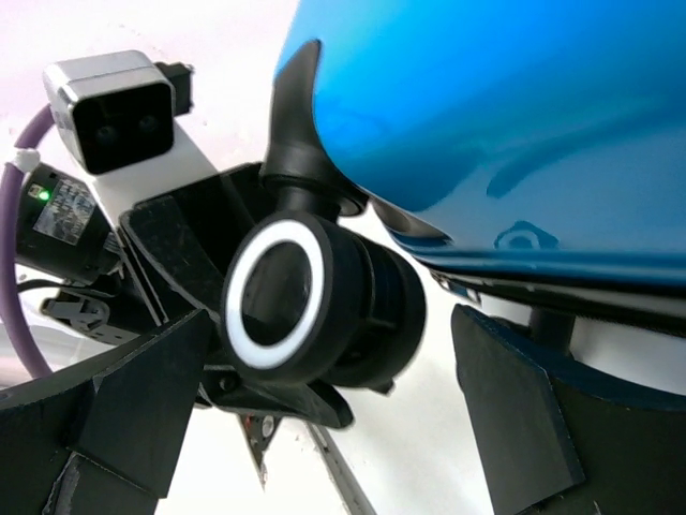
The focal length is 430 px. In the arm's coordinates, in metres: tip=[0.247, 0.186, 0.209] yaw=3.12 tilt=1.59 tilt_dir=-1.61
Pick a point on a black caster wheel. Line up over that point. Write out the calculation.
Black caster wheel: at (273, 295)
Where the gripper would land: (324, 309)
Gap right in the picture ≈ 0.006 m (as if seen from straight overhead; perspective puts the point's pixel left of the landing spot)
Gap up in the picture ≈ -0.008 m (as if seen from straight overhead; perspective puts the point's pixel above the landing spot)
Picture right, in the arm's axes = (cos(yaw), sin(yaw)) = (cos(3.12), sin(3.12)) = (-1.000, 0.022)
Picture up, in the arm's axes = (-sin(yaw), cos(yaw)) = (-0.022, -1.000)
Move = gap right · picture right + gap up · picture up = 0.006 · (-1.000, 0.022) + (-0.008) · (-0.022, -1.000) = (-0.006, 0.008) m
New position = tip + move = (0.247, 0.186) + (-0.006, 0.008) = (0.241, 0.194) m
Length of the move = √((-0.006)² + 0.008²) = 0.010 m
Lined up before the move (within 0.02 m)? 0.010 < 0.02, so yes
